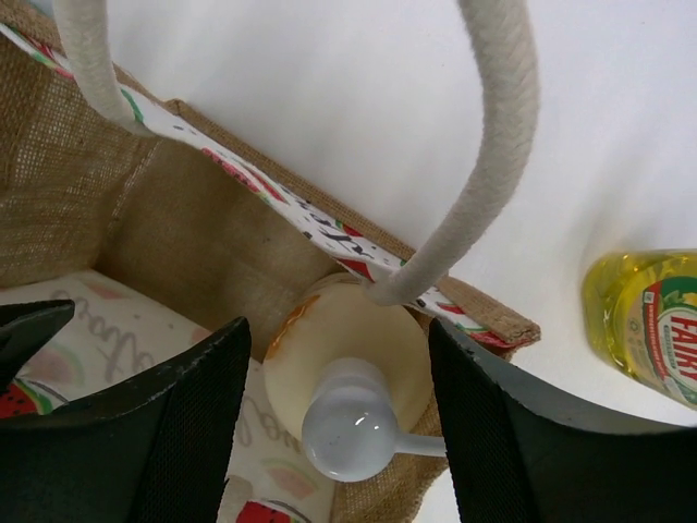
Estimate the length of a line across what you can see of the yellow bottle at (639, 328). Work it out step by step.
True span ≈ 8.0 cm
Opposite edges: (639, 253), (639, 381)
Span in pixels = 381 - 253 = 128 px
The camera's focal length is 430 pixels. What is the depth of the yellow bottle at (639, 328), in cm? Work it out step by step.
Distance = focal length × true span / span in pixels = 430 × 8.0 / 128 = 26.9 cm
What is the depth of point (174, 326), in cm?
25.9
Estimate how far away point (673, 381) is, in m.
0.233
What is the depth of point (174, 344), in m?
0.242
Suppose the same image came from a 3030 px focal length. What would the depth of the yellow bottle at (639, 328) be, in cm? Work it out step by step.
Distance = focal length × true span / span in pixels = 3030 × 8.0 / 128 = 189.4 cm
